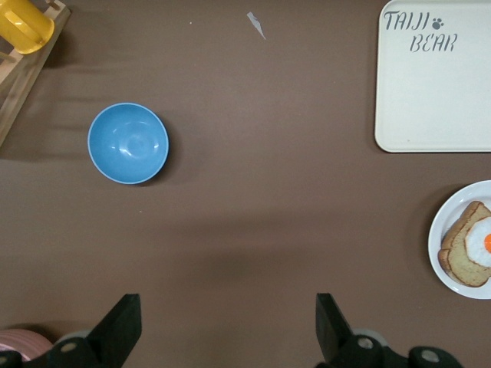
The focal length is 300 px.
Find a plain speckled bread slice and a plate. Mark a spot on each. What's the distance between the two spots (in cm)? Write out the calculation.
Plain speckled bread slice: pixel (461, 268), depth ≈ 53.6 cm
Plate: pixel (450, 211), depth ≈ 54.1 cm
Gap across the image ≈ 10.6 cm
Depth gap = 54.1 - 53.6 = 0.5 cm
Total distance = sqrt(gap across the image^2 + depth gap^2) = sqrt(10.6^2 + 0.5^2) = 10.6 cm
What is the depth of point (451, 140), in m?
0.543
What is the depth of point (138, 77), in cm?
53.2
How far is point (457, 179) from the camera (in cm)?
55.3
